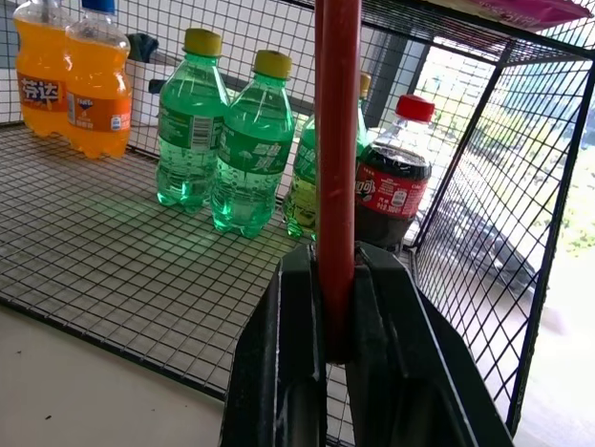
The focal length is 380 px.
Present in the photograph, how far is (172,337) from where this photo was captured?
0.225 metres

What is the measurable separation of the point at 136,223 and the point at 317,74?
293mm

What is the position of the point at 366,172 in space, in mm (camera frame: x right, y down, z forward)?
(56, -42, 308)

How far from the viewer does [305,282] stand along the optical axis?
0.242 ft

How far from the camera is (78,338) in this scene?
20.9 centimetres

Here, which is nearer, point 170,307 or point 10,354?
point 10,354

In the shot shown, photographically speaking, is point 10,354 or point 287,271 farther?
point 10,354

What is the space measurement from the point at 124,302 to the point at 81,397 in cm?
6.8

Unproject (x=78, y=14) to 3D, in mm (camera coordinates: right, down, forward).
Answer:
(-238, -227, 400)

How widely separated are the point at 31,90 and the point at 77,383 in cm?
34.1

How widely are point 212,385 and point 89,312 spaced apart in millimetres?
89

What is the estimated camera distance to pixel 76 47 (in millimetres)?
357

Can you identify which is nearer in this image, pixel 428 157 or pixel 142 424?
pixel 142 424

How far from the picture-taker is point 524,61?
0.874 feet

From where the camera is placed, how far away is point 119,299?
241 millimetres

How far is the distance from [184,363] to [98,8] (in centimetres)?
33.6

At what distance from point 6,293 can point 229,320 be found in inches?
5.31

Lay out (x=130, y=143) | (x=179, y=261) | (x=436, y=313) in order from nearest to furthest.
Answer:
1. (x=436, y=313)
2. (x=179, y=261)
3. (x=130, y=143)

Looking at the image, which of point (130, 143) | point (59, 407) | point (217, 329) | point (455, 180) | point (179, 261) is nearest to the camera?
point (59, 407)

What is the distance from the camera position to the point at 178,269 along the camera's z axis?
28.4cm

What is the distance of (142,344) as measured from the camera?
0.215 m

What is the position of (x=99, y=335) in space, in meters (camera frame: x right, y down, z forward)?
(-0.112, 0.064, 0.211)

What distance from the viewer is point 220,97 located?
1.055ft
